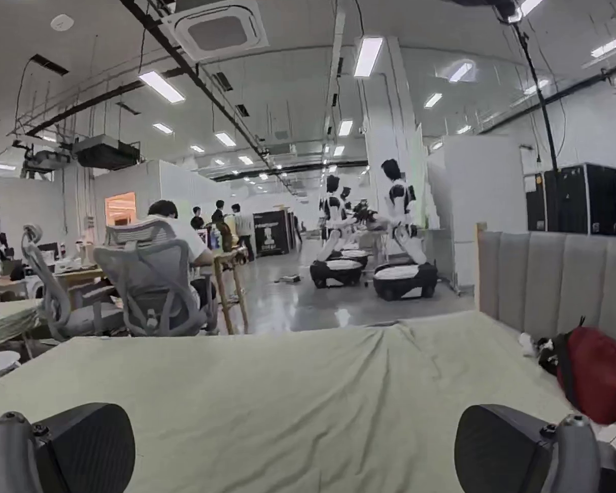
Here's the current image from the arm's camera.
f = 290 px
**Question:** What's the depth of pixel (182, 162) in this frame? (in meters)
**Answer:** 7.976

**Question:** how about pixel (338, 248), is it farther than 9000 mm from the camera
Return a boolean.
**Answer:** false

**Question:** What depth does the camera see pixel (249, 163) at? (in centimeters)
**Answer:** 815.1

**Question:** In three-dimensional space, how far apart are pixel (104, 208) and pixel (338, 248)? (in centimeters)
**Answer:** 658.8

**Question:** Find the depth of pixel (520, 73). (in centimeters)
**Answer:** 567.8

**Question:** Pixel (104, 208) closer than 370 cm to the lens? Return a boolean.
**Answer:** false

